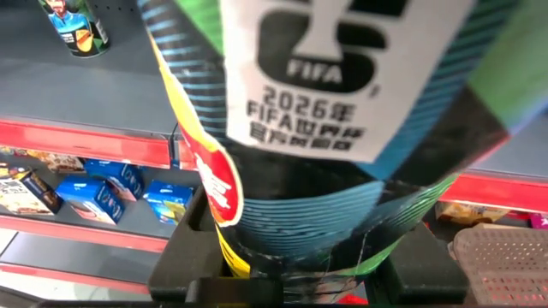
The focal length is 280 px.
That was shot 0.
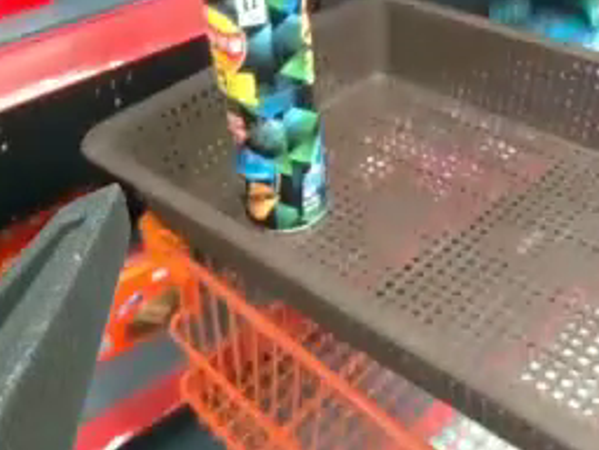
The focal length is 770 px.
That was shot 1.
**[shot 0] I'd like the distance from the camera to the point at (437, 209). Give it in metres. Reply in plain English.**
Roughly 0.698 metres.

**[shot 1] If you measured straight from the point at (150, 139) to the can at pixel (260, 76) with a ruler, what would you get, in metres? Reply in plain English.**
Around 0.125 metres, point to point.

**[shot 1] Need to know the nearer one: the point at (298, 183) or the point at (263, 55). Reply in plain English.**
the point at (263, 55)

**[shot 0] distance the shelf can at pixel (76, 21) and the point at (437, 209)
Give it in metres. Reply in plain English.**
It comes to 0.845 metres.

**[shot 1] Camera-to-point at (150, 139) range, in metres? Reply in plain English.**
It's about 0.575 metres away.

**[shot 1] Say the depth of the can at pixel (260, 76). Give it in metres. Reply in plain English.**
About 0.487 metres from the camera.

